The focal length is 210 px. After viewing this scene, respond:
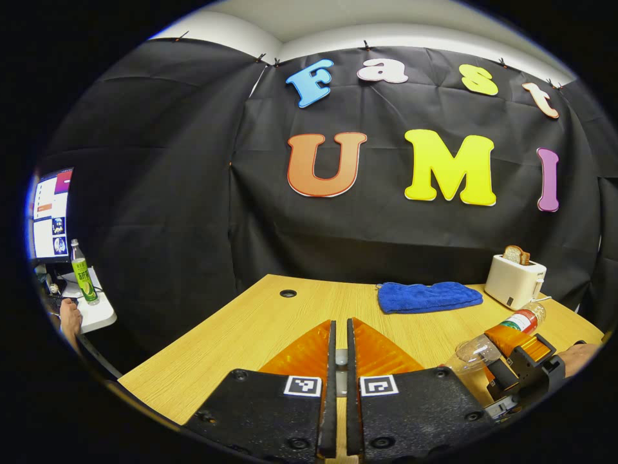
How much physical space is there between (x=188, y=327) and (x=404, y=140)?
3.853ft

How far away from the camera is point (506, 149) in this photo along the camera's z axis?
1.421ft

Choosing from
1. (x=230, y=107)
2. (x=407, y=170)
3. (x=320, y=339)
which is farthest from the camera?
(x=230, y=107)

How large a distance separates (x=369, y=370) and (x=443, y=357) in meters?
0.34

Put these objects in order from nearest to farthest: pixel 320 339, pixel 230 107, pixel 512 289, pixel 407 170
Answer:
pixel 320 339 < pixel 512 289 < pixel 407 170 < pixel 230 107

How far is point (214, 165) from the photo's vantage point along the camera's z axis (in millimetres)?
745

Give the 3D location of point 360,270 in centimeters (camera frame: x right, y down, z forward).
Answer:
(17.5, 15.2, 67.7)

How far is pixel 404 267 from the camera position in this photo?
0.62 metres

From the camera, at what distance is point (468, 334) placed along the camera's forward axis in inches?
12.13

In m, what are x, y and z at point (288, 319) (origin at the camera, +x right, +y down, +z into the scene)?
(-0.056, 0.235, 0.452)

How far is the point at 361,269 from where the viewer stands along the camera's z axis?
67.5cm

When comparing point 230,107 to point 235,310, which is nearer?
point 235,310

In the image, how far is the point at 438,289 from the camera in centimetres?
52.6

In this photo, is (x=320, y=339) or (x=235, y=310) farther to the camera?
(x=235, y=310)

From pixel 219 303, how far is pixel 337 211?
658 millimetres

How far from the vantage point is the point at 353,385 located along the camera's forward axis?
63 mm

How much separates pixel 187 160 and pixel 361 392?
851 millimetres

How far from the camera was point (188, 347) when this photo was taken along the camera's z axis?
29.0 cm

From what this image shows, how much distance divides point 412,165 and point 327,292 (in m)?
0.56

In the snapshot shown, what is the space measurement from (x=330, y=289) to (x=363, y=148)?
1.862ft

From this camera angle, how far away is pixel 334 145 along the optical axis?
2.316 feet

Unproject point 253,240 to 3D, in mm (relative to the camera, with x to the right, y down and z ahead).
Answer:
(-228, 36, 816)

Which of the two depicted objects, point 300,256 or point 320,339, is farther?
point 300,256
